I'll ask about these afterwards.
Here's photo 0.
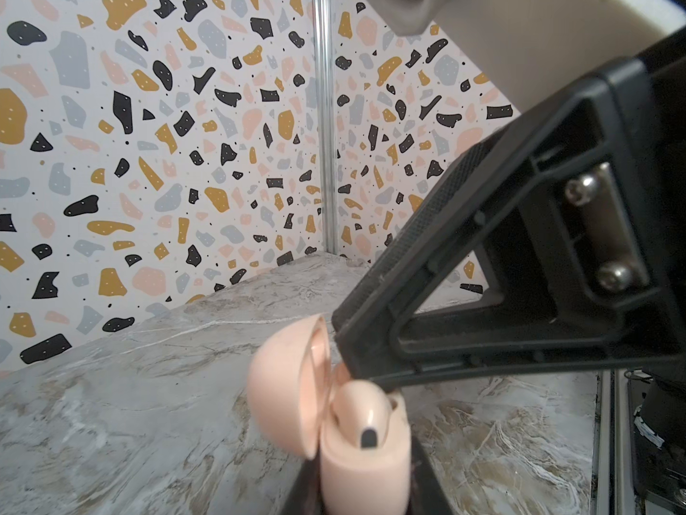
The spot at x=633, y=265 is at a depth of 7.0 cm.
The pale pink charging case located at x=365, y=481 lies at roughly 6.3 cm from the camera.
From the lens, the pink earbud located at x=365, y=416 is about 6.8 cm away.
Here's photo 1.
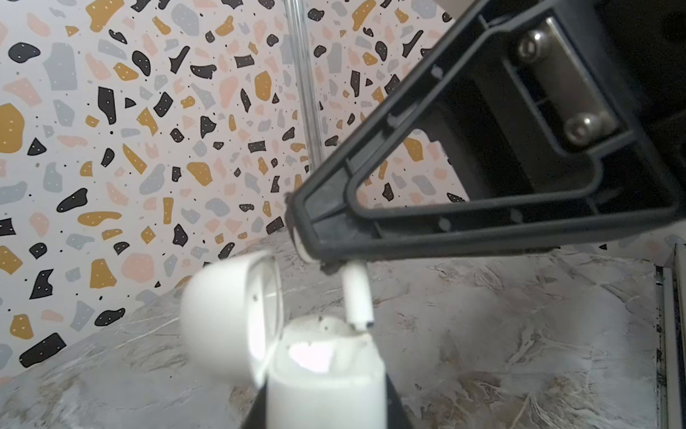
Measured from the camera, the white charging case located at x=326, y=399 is 5.9 cm away.
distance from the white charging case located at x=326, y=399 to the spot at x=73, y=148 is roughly 69.2 cm
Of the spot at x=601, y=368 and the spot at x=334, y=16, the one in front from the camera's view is the spot at x=601, y=368.
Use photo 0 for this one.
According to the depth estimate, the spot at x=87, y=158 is 55.4 cm from the camera.
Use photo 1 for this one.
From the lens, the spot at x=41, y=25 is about 52.0 cm away.
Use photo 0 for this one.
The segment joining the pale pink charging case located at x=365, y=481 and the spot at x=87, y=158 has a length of 66.7 cm.
